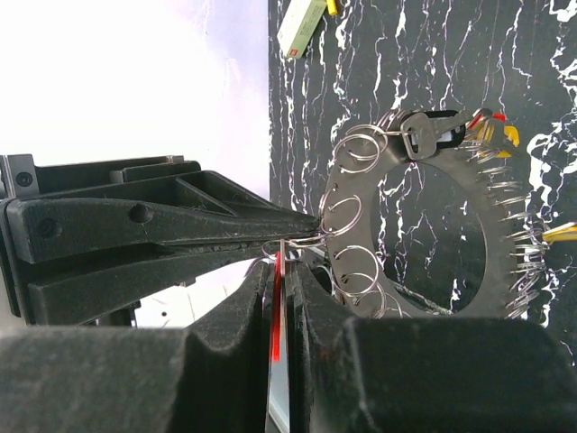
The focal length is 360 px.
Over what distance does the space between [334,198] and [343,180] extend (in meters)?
0.01

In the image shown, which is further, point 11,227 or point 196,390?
point 11,227

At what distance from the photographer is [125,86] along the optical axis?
0.69 m

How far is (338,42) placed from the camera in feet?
1.82

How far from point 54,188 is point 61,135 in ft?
2.01

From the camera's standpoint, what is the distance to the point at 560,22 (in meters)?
0.30

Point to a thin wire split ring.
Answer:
[290,244]

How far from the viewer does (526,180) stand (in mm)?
338

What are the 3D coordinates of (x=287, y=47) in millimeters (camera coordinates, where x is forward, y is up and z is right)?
(621, 303, -3)

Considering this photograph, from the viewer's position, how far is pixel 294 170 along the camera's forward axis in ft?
2.39

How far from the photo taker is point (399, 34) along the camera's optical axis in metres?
0.45

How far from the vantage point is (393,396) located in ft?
0.11

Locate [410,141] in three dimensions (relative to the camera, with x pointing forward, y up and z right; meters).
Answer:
(0.180, 0.040, 0.062)

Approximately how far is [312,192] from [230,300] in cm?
58.6

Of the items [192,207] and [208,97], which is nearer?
[192,207]

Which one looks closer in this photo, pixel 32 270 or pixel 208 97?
pixel 32 270

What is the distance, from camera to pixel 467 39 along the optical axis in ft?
1.22

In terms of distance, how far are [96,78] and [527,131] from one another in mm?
697
